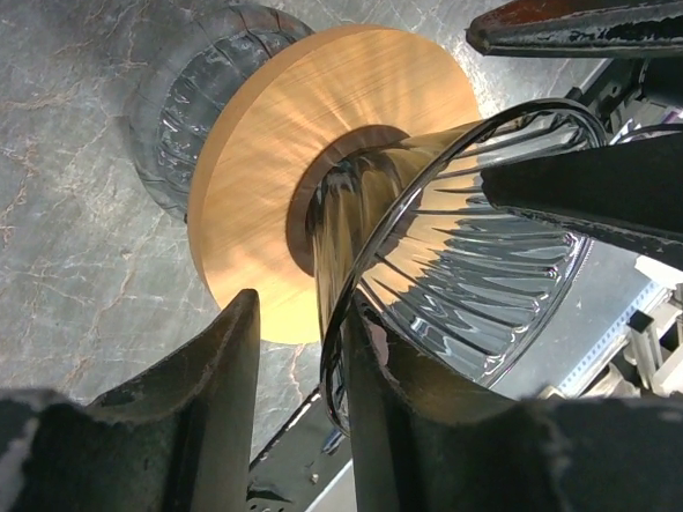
How far to go forward till I'm level with the tan disc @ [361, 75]?
54 mm

How far do I need to slide sideways to line up with the tan disc?
19 mm to the right

